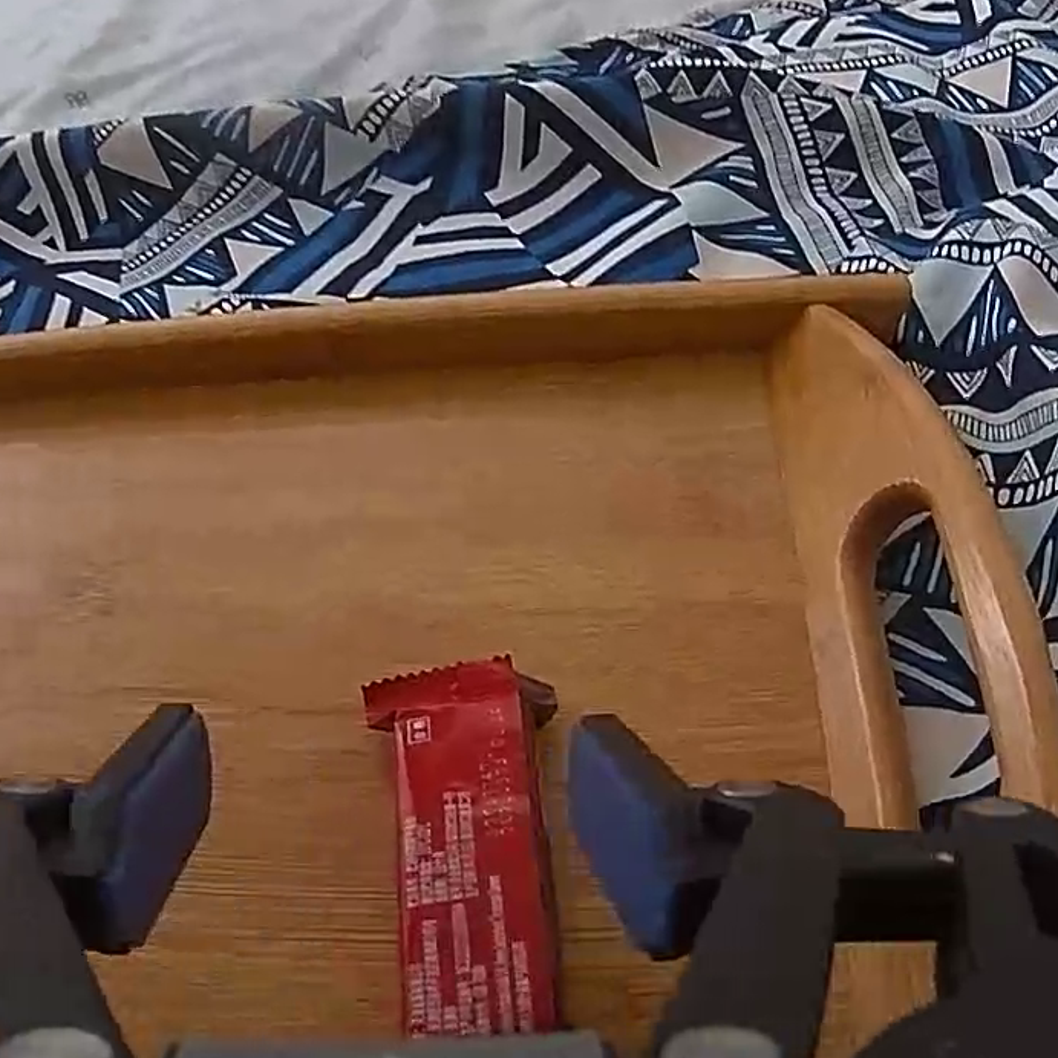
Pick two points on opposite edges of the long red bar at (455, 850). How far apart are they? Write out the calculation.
Physical size ≈ 2.5 cm
Edges: (396, 857), (544, 840)
Size in the image = √((544 − 396)² + (857 − 840)²) = 149 px
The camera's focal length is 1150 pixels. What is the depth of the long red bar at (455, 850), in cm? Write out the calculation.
Depth = focal length × physical size ÷ size in the image = 1150 × 2.5 ÷ 149 = 19.3 cm
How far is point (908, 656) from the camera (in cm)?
22.1
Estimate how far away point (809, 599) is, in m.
0.229
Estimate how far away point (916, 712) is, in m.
0.210
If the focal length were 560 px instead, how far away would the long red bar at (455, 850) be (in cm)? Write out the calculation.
Depth = focal length × physical size ÷ size in the image = 560 × 2.5 ÷ 149 = 9.4 cm
